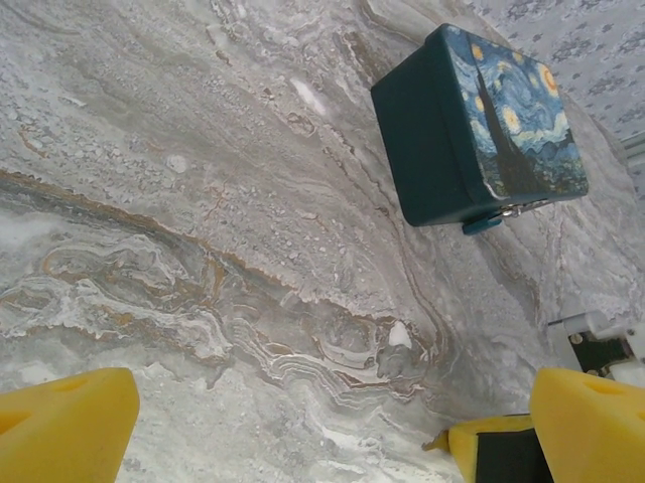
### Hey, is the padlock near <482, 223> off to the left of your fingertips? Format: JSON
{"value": false}

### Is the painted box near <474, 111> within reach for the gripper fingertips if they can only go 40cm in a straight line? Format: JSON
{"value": true}

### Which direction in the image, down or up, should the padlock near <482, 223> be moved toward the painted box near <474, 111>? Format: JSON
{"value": "up"}

